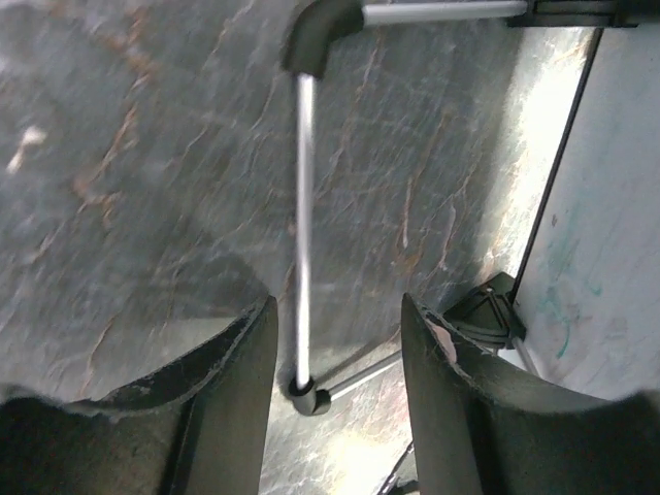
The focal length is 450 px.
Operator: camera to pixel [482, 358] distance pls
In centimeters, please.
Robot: about 9.1 centimeters
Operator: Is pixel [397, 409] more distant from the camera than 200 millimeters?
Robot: yes
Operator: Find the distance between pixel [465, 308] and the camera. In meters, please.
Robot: about 0.256 meters
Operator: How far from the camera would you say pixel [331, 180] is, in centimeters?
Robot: about 14.5 centimeters
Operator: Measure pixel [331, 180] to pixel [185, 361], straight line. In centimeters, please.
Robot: about 7.6 centimeters
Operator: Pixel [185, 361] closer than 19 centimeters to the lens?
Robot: yes
